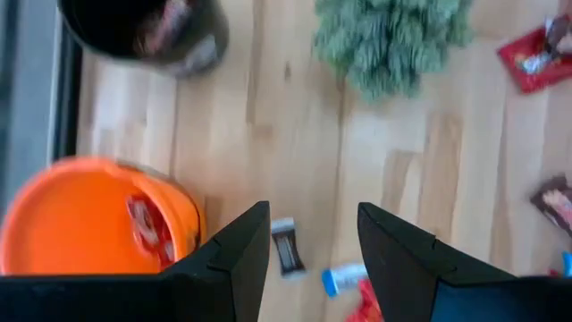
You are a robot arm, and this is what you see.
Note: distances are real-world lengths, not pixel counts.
distance point (11, 171) to point (368, 303) = 168.5 cm
point (208, 34) observed depth = 29.0 cm
distance from point (208, 34) to point (307, 204) = 21.9 cm
point (169, 136) camera depth = 37.4 cm
point (350, 156) distance from lens = 35.3 cm
camera-nearest of point (307, 204) and point (11, 171) = point (307, 204)
